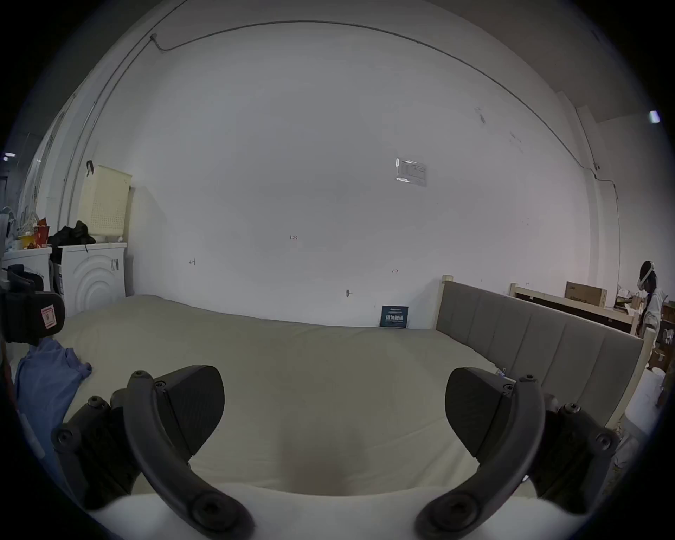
Query: what's the real distance pixel (x=230, y=220) to pixel (x=261, y=177)
A: 30.1 centimeters
B: 13.9 centimeters
Result: A: 30.1 centimeters
Query: what's the real distance pixel (x=250, y=301) to pixel (x=330, y=159)
A: 24.9 centimeters
B: 60.8 centimeters
C: 38.9 centimeters
D: 95.1 centimeters
Result: D: 95.1 centimeters
Query: what's the real distance pixel (x=226, y=241) to pixel (x=465, y=279)
A: 156.0 centimeters
B: 84.7 centimeters
C: 287.3 centimeters
Result: A: 156.0 centimeters
Query: in the picture how much farther away pixel (x=465, y=279) is than pixel (x=226, y=241)
A: 28.1 centimeters
B: 17.4 centimeters
Result: B: 17.4 centimeters
Query: From the camera, how far is pixel (x=330, y=159)?
A: 63.7 centimeters
B: 105.1 centimeters
Result: B: 105.1 centimeters
